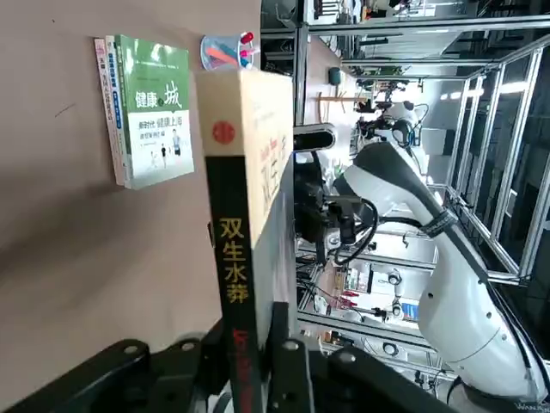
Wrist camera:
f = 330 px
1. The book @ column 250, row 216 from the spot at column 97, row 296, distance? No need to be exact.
About 0.58 m, straight-line.
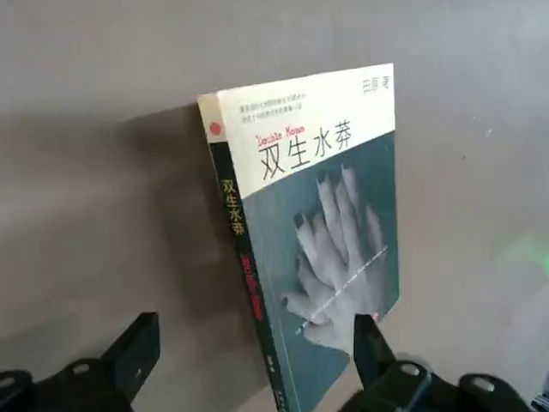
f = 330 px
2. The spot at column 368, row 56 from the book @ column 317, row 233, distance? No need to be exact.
About 0.15 m, straight-line.
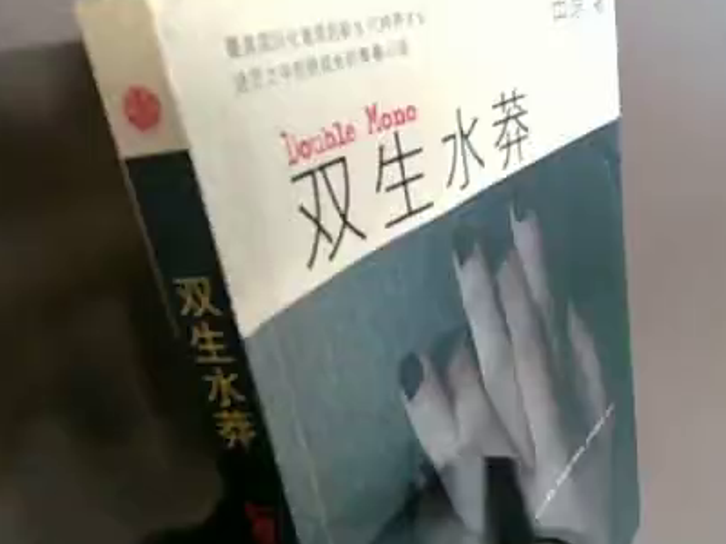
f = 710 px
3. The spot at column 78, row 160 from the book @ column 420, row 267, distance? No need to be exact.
About 0.07 m, straight-line.
